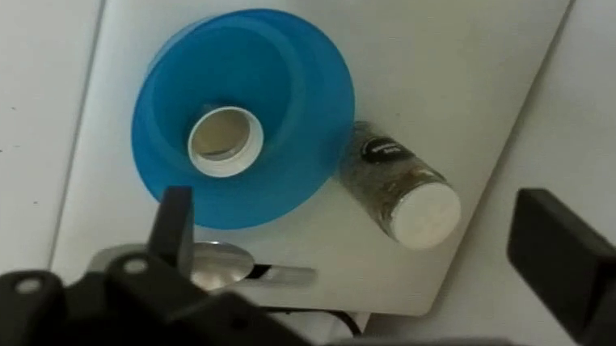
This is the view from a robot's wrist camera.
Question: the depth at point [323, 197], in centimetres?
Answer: That's 39.8 centimetres.

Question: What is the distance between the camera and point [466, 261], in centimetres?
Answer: Point [466, 261] sits about 47.6 centimetres away.

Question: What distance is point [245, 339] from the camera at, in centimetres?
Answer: Roughly 8.8 centimetres from the viewpoint.

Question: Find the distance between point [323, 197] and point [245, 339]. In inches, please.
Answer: approx 12.2 inches

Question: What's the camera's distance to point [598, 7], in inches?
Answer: I'd estimate 15.6 inches.

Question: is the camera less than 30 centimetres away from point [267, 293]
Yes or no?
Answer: No

